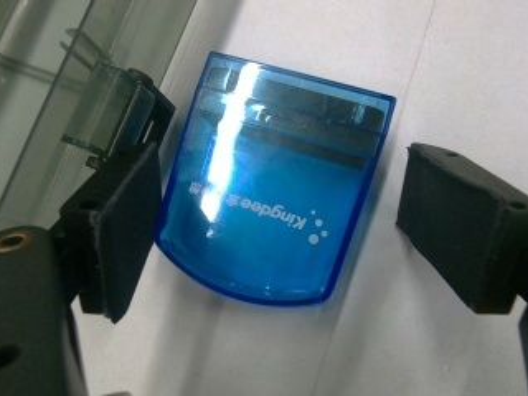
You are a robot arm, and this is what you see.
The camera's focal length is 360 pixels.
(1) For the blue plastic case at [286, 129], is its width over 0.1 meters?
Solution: no
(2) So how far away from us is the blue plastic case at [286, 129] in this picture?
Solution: Roughly 3.5 inches from the viewpoint.
